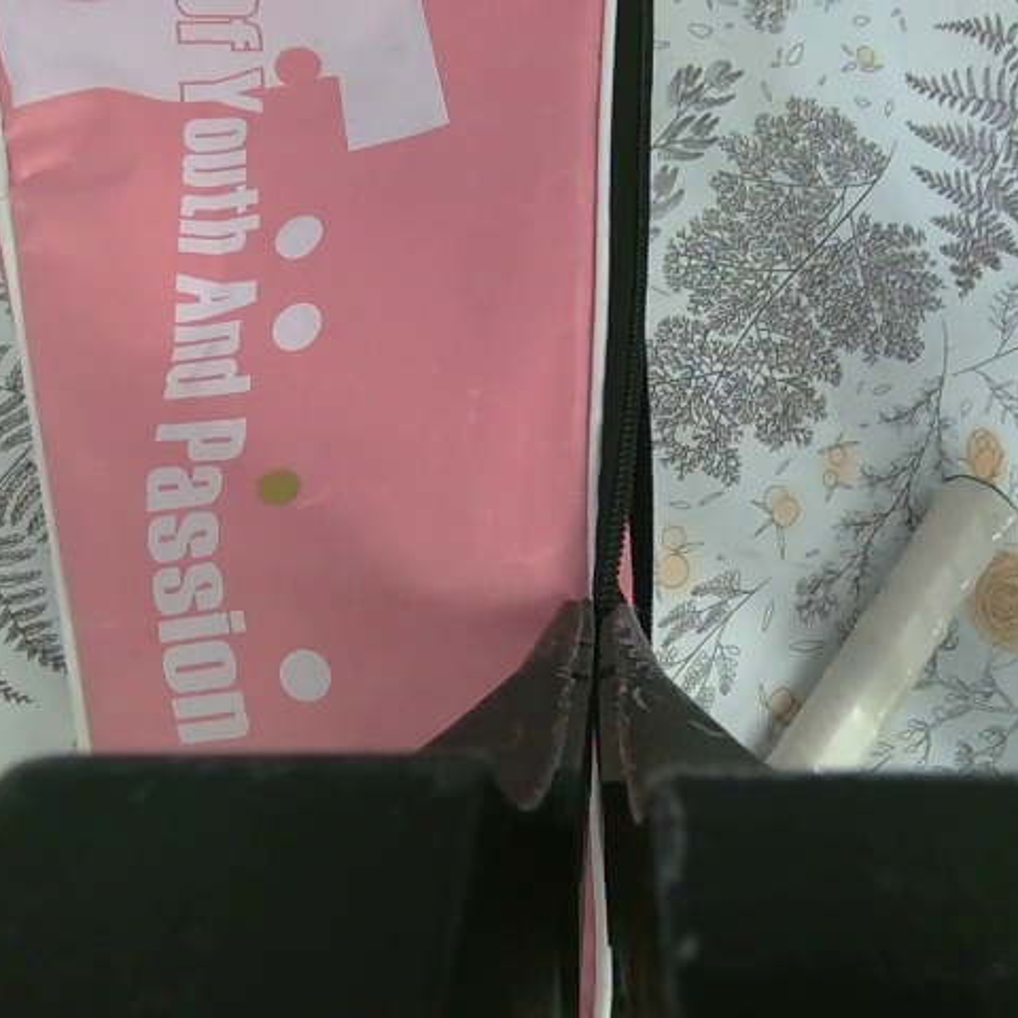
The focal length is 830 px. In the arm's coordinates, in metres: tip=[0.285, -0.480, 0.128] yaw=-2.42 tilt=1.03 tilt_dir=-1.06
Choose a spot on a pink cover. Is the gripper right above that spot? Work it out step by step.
Pink cover: pixel (302, 221)
Where the gripper would land: (476, 621)
Gap right in the picture ≈ -0.055 m
Gap up in the picture ≈ 0.091 m
Picture right, in the arm's axes = (cos(yaw), sin(yaw)) = (cos(-2.42), sin(-2.42)) = (-0.751, -0.661)
Picture up, in the arm's axes = (-sin(yaw), cos(yaw)) = (0.661, -0.751)
Move = gap right × picture right + gap up × picture up = -0.055 × (-0.751, -0.661) + 0.091 × (0.661, -0.751) = (0.101, -0.032) m
Target = tip + move = (0.285, -0.480) + (0.101, -0.032) = (0.386, -0.512) m
Length of the move = √(0.101² + (-0.032)²) = 0.106 m
Lined up (within 0.02 m)? 0.106 ≥ 0.02, so no
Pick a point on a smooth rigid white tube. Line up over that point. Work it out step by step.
Smooth rigid white tube: pixel (872, 673)
Where the gripper would land: (476, 621)
Gap right in the picture ≈ 0.128 m
Gap up in the picture ≈ -0.015 m
Picture right, in the arm's axes = (cos(yaw), sin(yaw)) = (cos(-2.42), sin(-2.42)) = (-0.751, -0.661)
Picture up, in the arm's axes = (-sin(yaw), cos(yaw)) = (0.661, -0.751)
Move = gap right × picture right + gap up × picture up = 0.128 × (-0.751, -0.661) + (-0.015) × (0.661, -0.751) = (-0.106, -0.073) m
Target = tip + move = (0.285, -0.480) + (-0.106, -0.073) = (0.179, -0.553) m
Length of the move = √((-0.106)² + (-0.073)²) = 0.129 m
Lined up to begin with (within 0.02 m)? 0.129 ≥ 0.02, so no
